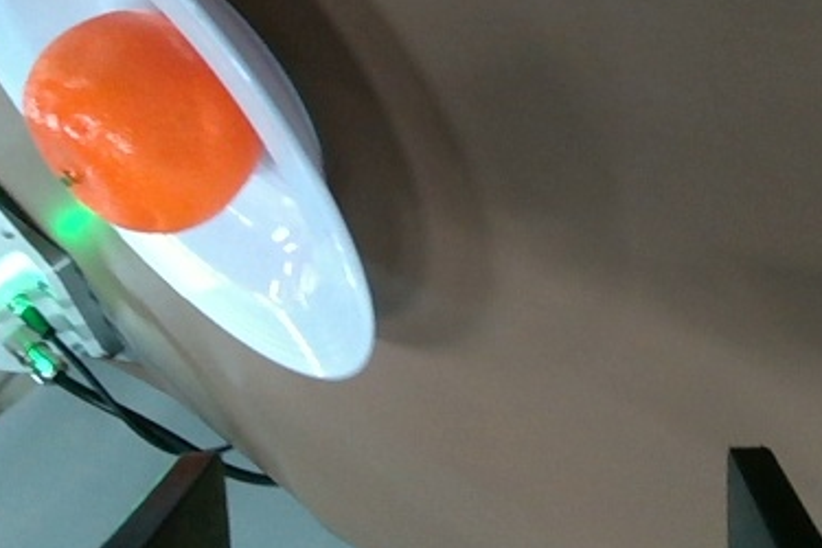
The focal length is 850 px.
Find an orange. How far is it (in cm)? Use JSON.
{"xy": [132, 121], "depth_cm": 24.9}
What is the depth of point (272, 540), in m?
0.747
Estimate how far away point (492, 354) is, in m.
0.300
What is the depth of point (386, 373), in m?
0.378
